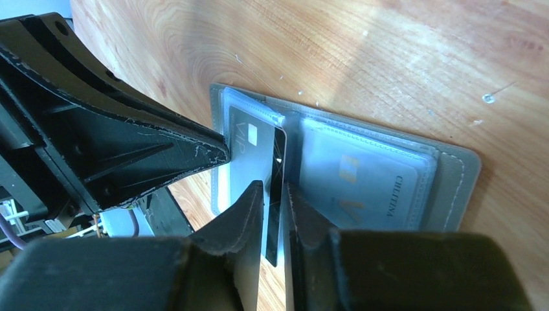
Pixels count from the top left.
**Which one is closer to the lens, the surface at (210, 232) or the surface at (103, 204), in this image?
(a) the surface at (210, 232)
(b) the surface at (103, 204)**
a

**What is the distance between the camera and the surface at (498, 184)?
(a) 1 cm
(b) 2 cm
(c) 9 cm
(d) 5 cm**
c

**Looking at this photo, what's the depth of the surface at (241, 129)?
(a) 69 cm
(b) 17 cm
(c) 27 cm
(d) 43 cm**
b

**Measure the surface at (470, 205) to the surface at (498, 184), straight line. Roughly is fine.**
1 cm.

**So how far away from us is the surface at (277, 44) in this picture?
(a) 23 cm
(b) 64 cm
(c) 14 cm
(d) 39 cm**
c

